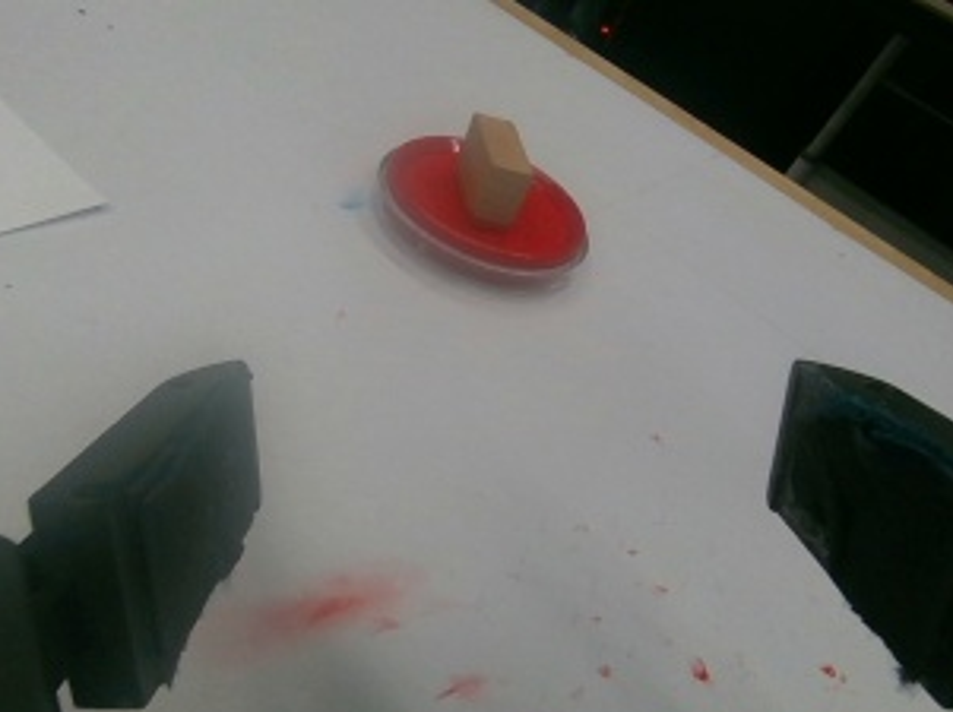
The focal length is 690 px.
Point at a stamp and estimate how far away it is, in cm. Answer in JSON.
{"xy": [495, 162], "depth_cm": 21.8}
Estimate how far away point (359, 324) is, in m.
0.200
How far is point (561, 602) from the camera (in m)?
0.158
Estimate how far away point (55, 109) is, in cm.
22.2
